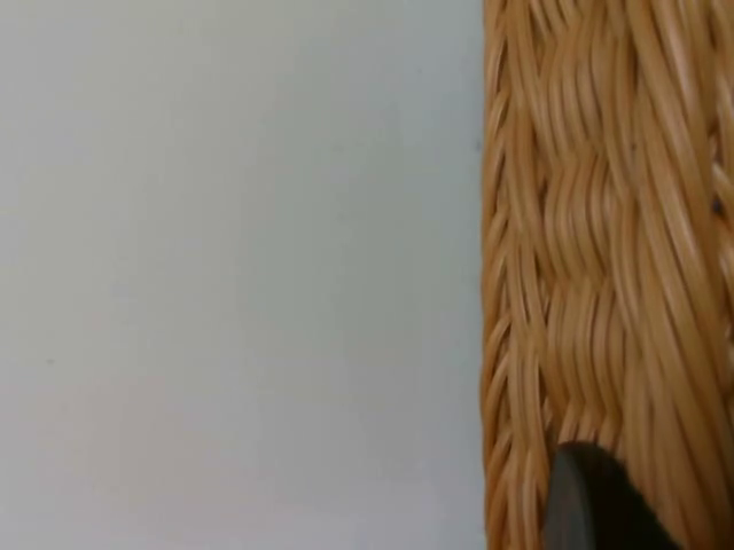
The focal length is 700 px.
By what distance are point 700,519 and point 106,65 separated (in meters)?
0.213

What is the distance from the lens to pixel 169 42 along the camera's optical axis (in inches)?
9.55

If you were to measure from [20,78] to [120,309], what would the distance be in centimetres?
7.7

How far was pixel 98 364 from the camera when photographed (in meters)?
0.221

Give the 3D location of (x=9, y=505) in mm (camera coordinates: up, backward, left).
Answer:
(-63, -206, 105)

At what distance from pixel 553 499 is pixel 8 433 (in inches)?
6.43

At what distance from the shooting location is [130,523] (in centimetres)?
22.1

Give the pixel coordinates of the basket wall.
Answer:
(598,229)

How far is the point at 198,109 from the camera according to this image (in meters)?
0.245

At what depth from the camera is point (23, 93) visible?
21.8 cm

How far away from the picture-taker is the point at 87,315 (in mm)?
221

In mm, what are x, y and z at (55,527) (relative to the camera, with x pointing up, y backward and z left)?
(-71, -211, 94)

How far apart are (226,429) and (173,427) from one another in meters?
0.017

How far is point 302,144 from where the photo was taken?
0.848 ft

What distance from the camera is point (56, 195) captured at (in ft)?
0.722
